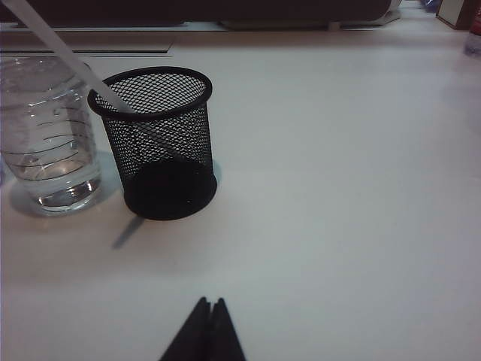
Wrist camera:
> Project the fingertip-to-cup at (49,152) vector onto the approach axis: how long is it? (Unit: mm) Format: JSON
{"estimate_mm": 165}
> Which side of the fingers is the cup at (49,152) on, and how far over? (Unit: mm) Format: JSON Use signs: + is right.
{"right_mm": -141}
